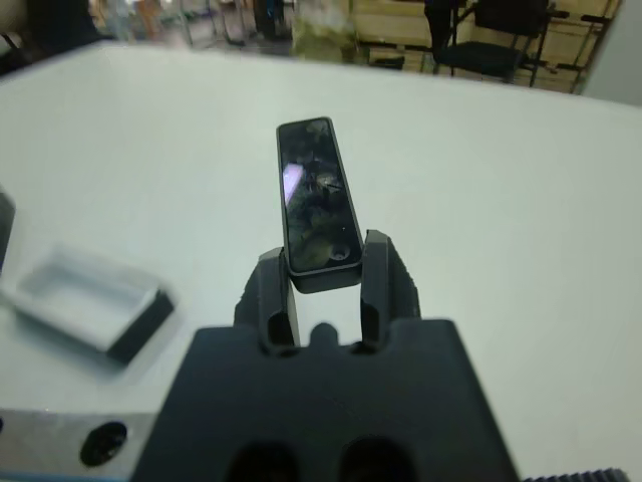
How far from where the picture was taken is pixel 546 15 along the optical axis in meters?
1.678

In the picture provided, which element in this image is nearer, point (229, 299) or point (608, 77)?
point (229, 299)

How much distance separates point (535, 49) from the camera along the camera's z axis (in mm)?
1893

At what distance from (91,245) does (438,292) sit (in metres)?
0.283

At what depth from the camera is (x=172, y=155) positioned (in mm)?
352

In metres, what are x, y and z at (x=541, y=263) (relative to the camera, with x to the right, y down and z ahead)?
(0.163, 0.005, 0.230)

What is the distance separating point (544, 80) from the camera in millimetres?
2158

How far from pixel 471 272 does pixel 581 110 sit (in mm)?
415

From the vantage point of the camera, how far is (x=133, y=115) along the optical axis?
0.436 meters

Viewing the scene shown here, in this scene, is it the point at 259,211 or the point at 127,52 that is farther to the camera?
the point at 127,52

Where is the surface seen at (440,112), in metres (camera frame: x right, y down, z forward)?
(0.158, -0.208, 0.428)

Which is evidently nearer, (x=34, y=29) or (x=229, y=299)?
(x=229, y=299)

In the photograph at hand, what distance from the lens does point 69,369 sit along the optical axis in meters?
0.178

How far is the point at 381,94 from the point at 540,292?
1.311 ft

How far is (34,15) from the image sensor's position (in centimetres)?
149.0

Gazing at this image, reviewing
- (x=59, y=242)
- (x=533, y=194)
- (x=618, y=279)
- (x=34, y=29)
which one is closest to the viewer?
(x=618, y=279)

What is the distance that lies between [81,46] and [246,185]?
247.2cm

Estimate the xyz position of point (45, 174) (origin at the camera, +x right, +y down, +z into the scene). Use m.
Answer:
(-0.321, -0.094, 0.327)

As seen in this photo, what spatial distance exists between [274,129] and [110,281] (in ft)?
0.931

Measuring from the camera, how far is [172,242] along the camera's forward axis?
0.251 meters

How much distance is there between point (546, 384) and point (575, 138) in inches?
14.17

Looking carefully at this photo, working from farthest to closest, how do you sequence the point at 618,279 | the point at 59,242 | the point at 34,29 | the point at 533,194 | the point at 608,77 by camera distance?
the point at 608,77 → the point at 34,29 → the point at 533,194 → the point at 59,242 → the point at 618,279

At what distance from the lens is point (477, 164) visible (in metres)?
0.332
